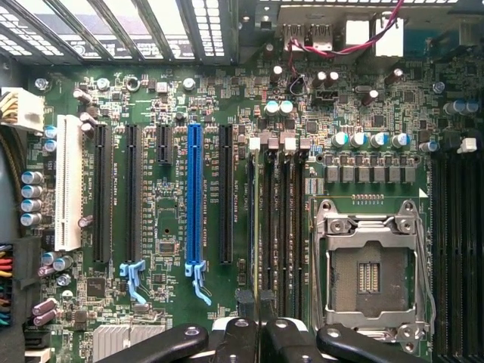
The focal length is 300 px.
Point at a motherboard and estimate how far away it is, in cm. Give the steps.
Position in the image: (159, 264)
Edge pixels: (29, 209), (434, 207)
Span in the image = sqrt((434 - 29)**2 + (209 - 207)**2) = 405 px
Actual span ~ 27.3 cm
Distance from the camera = focal length * actual span / span in the image = 300 * 27.3 / 405 = 20.2 cm
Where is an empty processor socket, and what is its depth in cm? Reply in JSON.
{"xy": [367, 272], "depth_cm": 20.0}
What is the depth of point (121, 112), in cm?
20.4
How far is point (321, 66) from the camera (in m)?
0.20
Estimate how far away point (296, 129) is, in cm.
20.5
